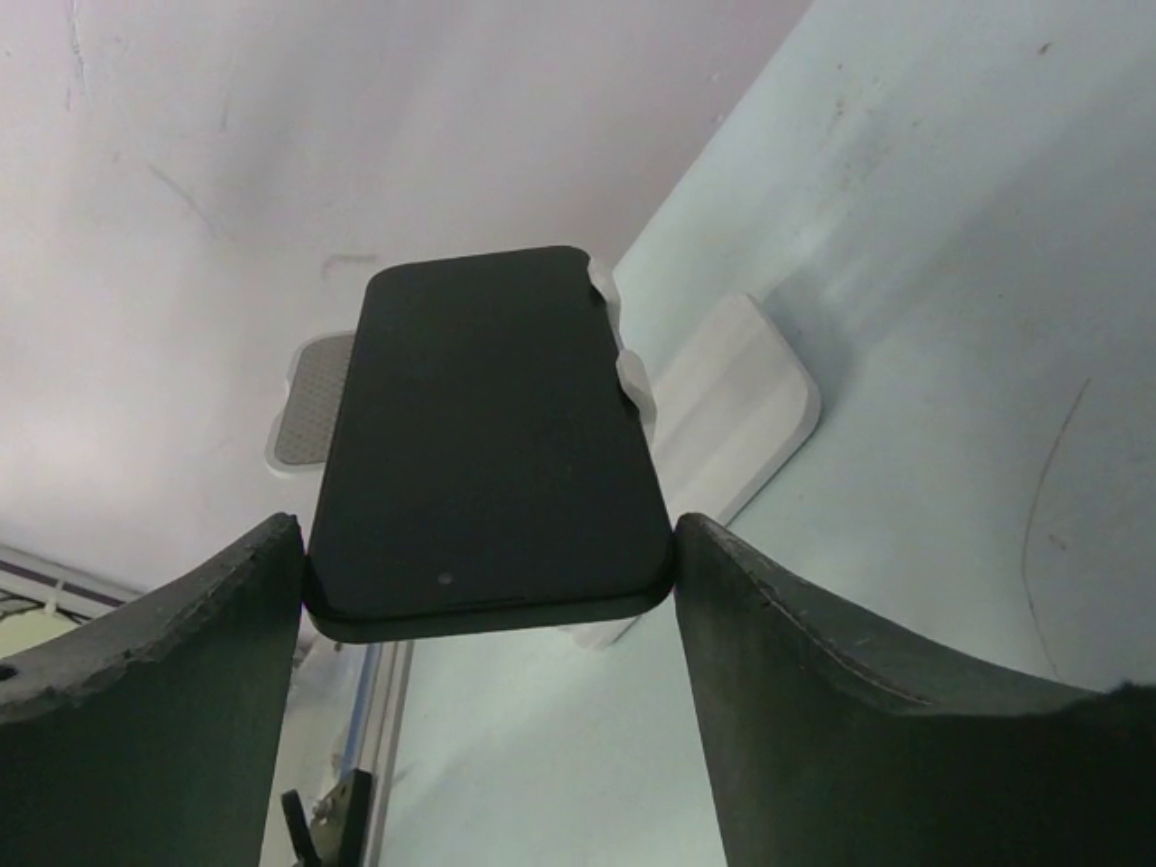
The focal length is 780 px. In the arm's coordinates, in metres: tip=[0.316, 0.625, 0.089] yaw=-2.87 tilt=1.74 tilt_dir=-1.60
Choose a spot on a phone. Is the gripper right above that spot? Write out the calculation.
Phone: at (494, 528)
Spot straight below the gripper: (488, 528)
Error right in the picture ≈ 0.002 m
Error up in the picture ≈ -0.001 m
Picture right, in the arm's axes = (cos(yaw), sin(yaw)) = (cos(-2.87), sin(-2.87)) = (-0.963, -0.268)
Picture up, in the arm's axes = (-sin(yaw), cos(yaw)) = (0.268, -0.963)
Move = error right · picture right + error up · picture up = 0.002 · (-0.963, -0.268) + (-0.001) · (0.268, -0.963) = (-0.002, 0.000) m
Target = tip + move = (0.316, 0.625) + (-0.002, 0.000) = (0.314, 0.625) m
Length of the move = √((-0.002)² + 0.000²) = 0.002 m
Lined up (within 0.02 m)? 0.002 < 0.02, so yes
